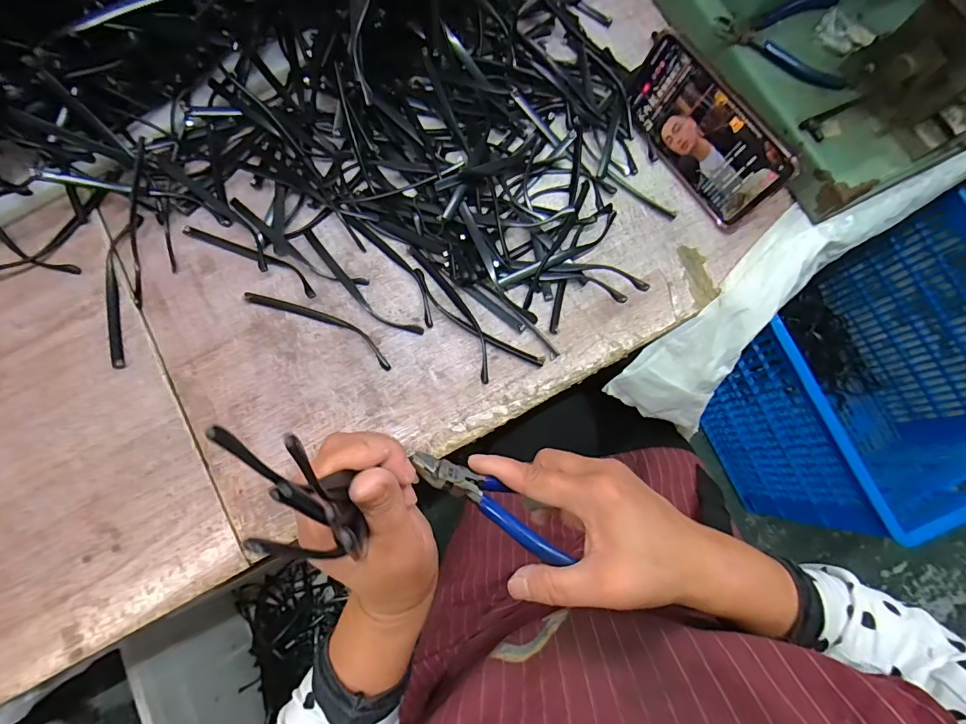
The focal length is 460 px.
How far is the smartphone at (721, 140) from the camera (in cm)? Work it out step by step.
Edges: (653, 34), (788, 180)
True size parallel to the image plane ≈ 17.2 cm
Apparent size = √((788 − 653)² + (180 − 34)²) = 199 px
Distance from the camera = focal length × true size / apparent size = 460 × 17.2 / 199 = 39.8 cm
